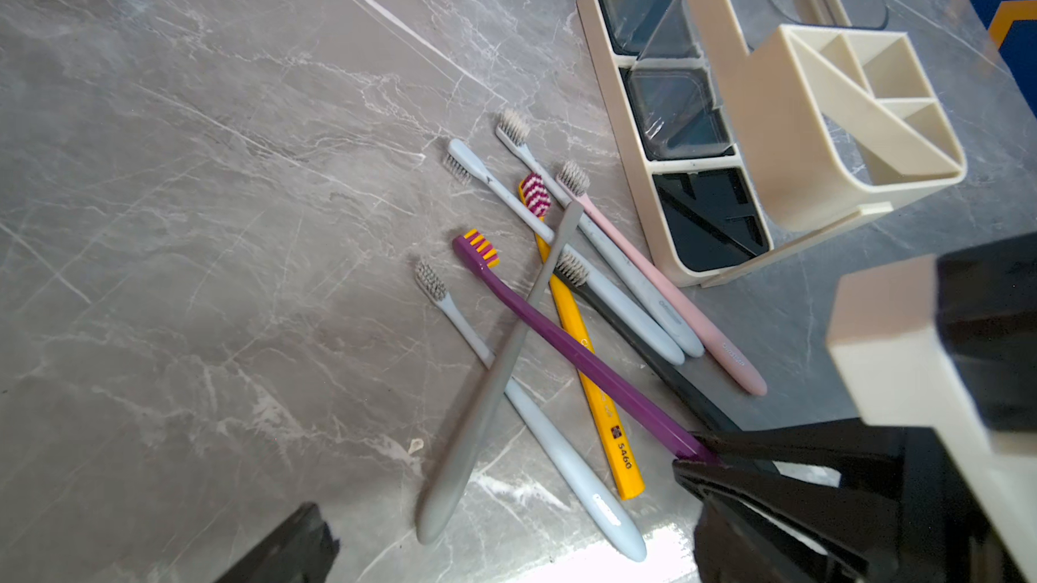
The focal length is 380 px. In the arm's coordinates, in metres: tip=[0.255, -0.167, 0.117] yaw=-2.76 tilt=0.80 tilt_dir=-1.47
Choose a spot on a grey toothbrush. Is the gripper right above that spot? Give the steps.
Grey toothbrush: at (454, 472)
Spot straight below the gripper: (459, 475)
Error right in the picture ≈ -0.002 m
Error up in the picture ≈ 0.002 m
Picture right, in the arm's axes = (cos(yaw), sin(yaw)) = (cos(-2.76), sin(-2.76)) = (-0.928, -0.372)
Picture up, in the arm's axes = (-sin(yaw), cos(yaw)) = (0.372, -0.928)
Move = error right × picture right + error up × picture up = -0.002 × (-0.928, -0.372) + 0.002 × (0.372, -0.928) = (0.003, -0.001) m
Goal = tip + move = (0.255, -0.167) + (0.003, -0.001) = (0.258, -0.168) m
Length of the move = √(0.003² + (-0.001)²) = 0.003 m
Lined up (within 0.02 m)? 0.003 < 0.02, so yes
